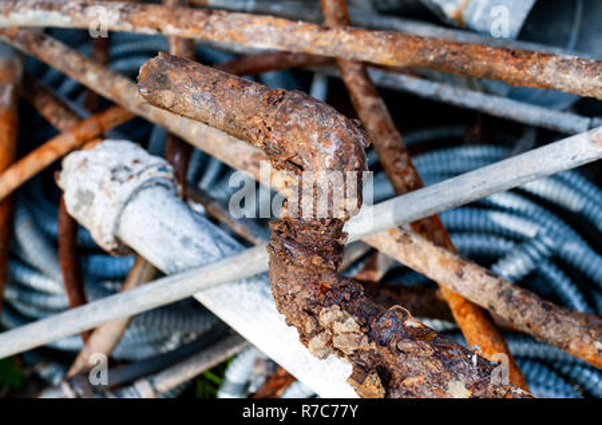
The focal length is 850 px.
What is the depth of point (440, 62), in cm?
92.8
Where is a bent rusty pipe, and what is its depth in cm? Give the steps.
Pixel: (320, 238)
Endpoints: (165, 54), (432, 396)
Apparent size = sqrt((432 - 165)^2 + (396 - 54)^2) = 434 px
Actual size: about 35.0 cm
Distance = focal length * actual size / apparent size = 850 * 35.0 / 434 = 68.5 cm
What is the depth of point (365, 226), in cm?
86.0
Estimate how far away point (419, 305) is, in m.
1.013
